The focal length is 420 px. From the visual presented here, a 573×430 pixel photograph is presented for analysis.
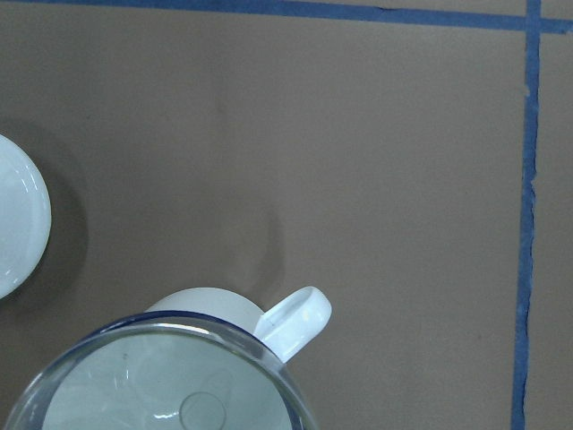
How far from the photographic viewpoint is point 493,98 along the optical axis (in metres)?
0.263

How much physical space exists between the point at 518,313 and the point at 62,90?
0.316m

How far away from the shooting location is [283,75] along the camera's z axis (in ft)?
0.845

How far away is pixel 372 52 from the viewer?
260 millimetres

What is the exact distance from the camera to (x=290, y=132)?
0.846 ft

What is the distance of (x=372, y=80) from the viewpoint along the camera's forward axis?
0.260 m

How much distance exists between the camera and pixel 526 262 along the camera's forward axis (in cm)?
26.4

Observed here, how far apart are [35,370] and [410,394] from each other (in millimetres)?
231

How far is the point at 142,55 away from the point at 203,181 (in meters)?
0.085

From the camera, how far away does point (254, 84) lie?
25.7cm

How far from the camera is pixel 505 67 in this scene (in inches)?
10.36

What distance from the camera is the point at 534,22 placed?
0.866 feet

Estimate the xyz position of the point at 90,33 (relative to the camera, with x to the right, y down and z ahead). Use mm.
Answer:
(-119, -112, 253)

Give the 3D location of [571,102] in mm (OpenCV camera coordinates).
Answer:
(182, -74, 265)

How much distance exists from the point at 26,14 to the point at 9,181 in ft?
0.336

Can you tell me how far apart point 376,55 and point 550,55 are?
0.112 metres

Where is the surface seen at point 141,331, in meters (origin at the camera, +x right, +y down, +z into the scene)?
(-0.052, 0.041, 0.150)

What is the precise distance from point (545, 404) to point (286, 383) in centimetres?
20.5
